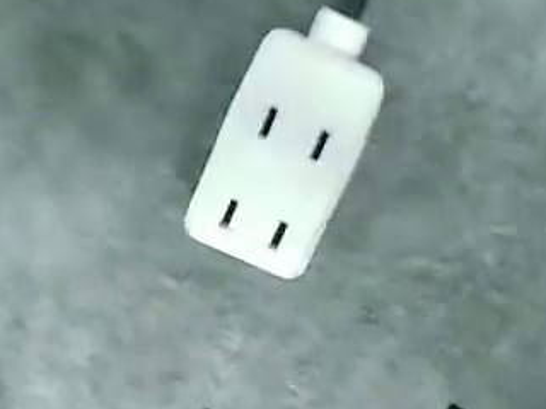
The outlet socket: how wide?
(A) 6.6 centimetres
(B) 0.6 centimetres
(C) 1.4 centimetres
(D) 3.0 centimetres
D
Could you tell me how long the outlet socket is in the real world?
(A) 8.6 centimetres
(B) 5.8 centimetres
(C) 3.9 centimetres
B
